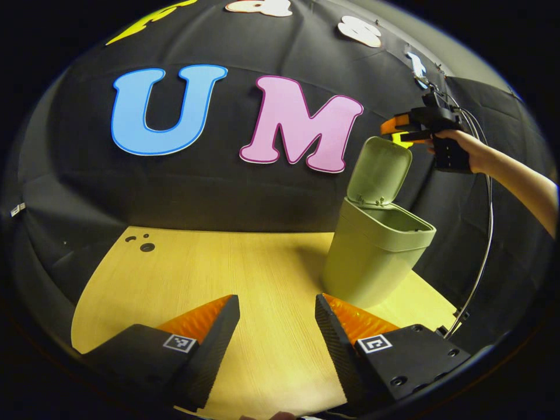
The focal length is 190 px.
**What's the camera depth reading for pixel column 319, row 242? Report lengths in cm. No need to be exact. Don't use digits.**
Seventy-four centimetres.

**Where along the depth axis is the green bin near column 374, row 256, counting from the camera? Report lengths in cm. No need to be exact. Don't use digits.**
Thirty-four centimetres.

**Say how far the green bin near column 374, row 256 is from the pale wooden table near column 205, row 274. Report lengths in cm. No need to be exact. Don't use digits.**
Forty-four centimetres.

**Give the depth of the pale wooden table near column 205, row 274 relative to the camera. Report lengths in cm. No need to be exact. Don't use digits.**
Forty-seven centimetres.

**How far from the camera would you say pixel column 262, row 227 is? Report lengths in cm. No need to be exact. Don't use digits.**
Sixty-nine centimetres.

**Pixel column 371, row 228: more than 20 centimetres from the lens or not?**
Yes.

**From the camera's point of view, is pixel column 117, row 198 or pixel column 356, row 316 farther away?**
Pixel column 117, row 198.

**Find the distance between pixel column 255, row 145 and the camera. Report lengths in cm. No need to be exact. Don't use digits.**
Forty-nine centimetres.

